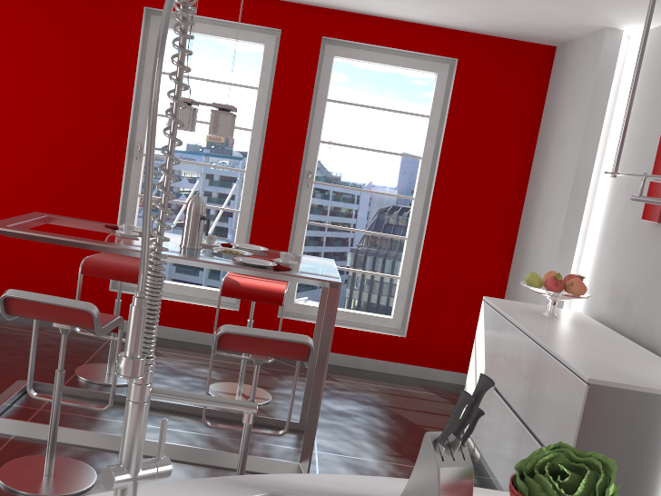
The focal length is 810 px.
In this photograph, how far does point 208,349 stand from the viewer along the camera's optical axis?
602 centimetres

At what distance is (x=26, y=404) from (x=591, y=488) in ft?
11.4

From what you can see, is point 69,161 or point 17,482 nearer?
point 17,482

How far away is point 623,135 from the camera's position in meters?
1.69

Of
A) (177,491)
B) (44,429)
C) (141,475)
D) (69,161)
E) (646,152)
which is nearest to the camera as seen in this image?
(141,475)

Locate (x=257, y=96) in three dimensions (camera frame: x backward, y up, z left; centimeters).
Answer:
(-605, 113, 55)

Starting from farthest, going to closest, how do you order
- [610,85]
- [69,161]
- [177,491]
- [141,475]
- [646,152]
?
[69,161], [610,85], [646,152], [177,491], [141,475]

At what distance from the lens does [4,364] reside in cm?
484

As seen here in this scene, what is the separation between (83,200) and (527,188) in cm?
331

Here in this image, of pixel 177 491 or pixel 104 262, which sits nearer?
pixel 177 491

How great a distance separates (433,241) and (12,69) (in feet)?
11.0

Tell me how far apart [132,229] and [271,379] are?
1824 mm

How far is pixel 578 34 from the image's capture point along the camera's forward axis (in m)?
5.44

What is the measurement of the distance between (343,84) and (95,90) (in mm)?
1826

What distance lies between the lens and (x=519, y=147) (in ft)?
19.9

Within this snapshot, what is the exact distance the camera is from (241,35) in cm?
599

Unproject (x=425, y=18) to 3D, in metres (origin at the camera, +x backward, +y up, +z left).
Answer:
(-5.70, 1.59, -0.65)

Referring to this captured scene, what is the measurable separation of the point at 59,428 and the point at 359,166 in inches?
123

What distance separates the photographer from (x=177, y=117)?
1.29 m

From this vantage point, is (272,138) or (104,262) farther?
(272,138)

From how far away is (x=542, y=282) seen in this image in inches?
181

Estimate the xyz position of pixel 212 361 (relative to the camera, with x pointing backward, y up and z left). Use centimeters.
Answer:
(-355, -50, 53)

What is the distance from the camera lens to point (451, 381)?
6241 mm
